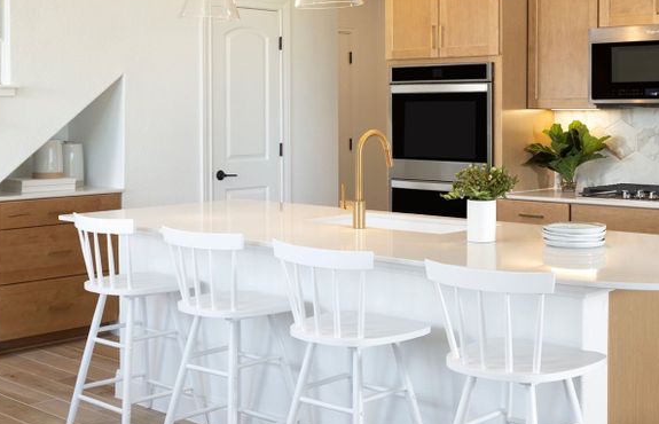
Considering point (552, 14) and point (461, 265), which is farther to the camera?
point (552, 14)

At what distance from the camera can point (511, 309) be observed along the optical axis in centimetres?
311

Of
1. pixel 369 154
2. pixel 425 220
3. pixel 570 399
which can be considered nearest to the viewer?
pixel 570 399

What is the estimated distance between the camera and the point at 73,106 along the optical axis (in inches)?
224

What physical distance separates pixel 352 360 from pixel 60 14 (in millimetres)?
3028

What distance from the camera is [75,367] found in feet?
17.3

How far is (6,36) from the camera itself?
17.9ft

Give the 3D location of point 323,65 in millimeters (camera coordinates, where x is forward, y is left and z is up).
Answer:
(7067, 40, 1031)

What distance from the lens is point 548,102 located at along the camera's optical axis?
5644 mm

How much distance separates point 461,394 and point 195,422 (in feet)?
4.70

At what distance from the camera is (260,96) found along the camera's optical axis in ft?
21.9

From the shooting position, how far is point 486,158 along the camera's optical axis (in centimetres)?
567

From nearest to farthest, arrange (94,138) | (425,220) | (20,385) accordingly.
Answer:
(425,220) → (20,385) → (94,138)

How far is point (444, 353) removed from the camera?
3.38m

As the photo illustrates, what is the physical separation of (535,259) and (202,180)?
3.60m

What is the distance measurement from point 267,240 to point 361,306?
1.93 ft

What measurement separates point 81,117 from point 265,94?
1202 millimetres

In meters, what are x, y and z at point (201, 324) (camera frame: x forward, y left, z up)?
(4.32, 0.54, -0.48)

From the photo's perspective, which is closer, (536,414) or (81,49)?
(536,414)

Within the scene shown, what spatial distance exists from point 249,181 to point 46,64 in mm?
1628

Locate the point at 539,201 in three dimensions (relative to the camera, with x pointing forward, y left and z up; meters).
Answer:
(5.31, -1.12, 0.06)

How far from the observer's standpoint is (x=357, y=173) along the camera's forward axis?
12.8 feet

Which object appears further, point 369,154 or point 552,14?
point 369,154
